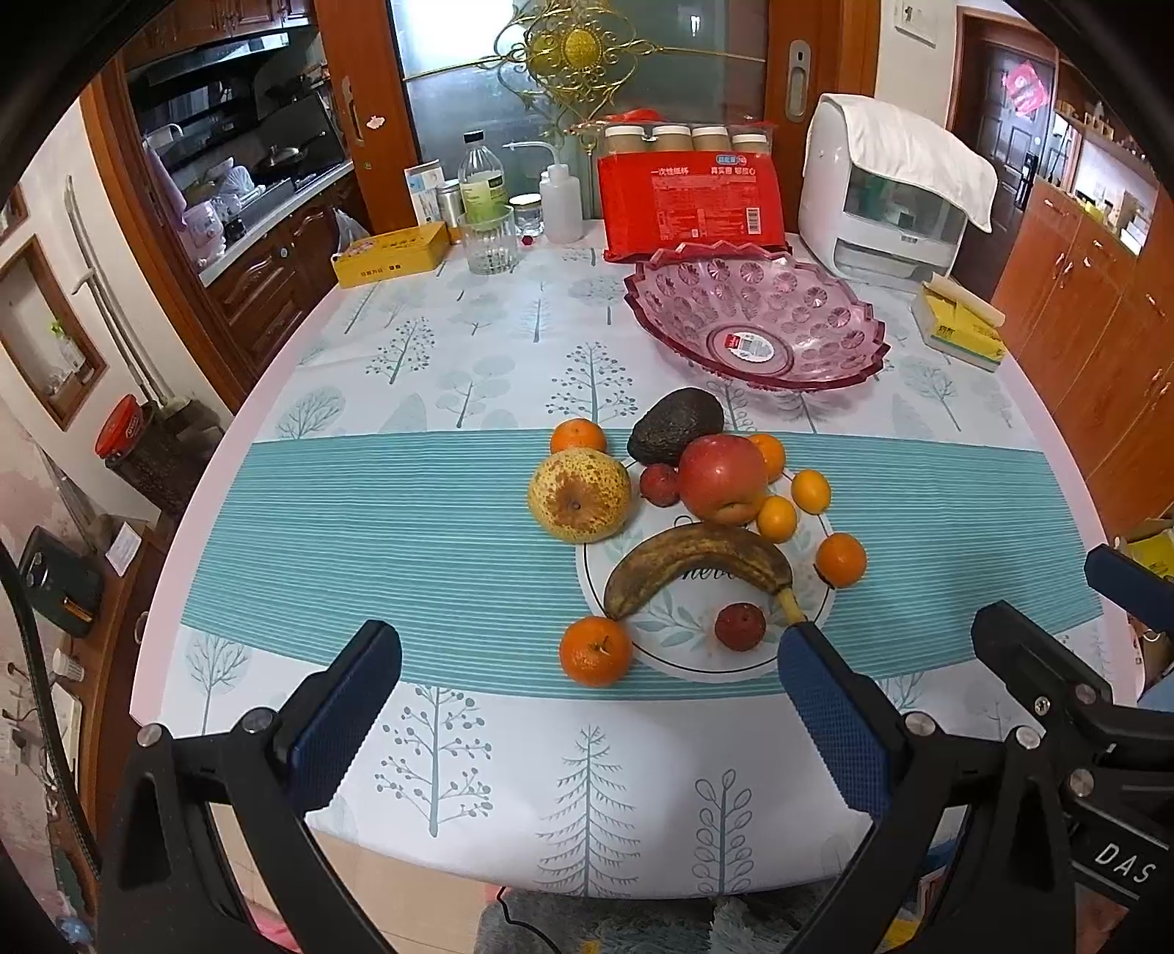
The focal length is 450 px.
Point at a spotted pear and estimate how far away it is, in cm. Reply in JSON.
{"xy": [581, 496], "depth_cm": 29.7}
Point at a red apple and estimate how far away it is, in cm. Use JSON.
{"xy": [723, 476], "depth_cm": 29.4}
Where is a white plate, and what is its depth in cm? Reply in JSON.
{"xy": [683, 652], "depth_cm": 28.2}
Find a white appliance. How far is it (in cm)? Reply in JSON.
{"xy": [895, 199], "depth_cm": 41.9}
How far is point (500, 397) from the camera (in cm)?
42.7
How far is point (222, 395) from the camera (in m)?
1.033
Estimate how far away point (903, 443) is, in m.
0.369
